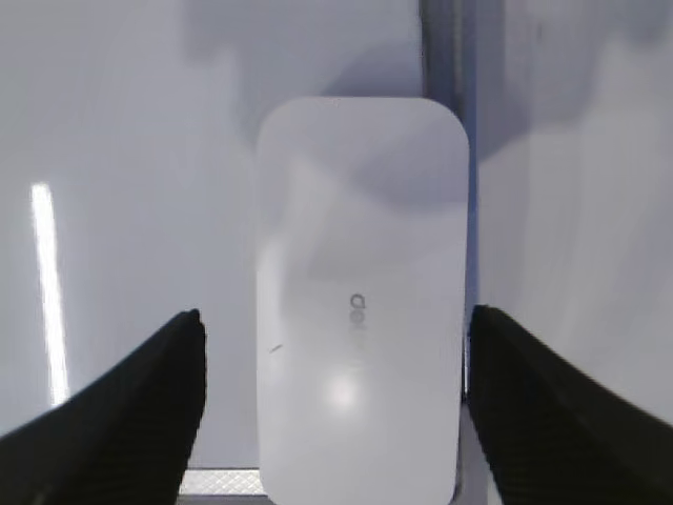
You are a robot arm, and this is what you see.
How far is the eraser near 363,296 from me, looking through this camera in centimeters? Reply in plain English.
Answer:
It's 14.9 centimetres away.
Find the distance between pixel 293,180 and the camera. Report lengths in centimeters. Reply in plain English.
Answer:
About 14.9 centimetres from the camera.
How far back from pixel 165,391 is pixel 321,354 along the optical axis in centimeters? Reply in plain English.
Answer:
Just about 5.7 centimetres.
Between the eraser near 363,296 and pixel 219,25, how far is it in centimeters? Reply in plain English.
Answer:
10.2 centimetres or so.
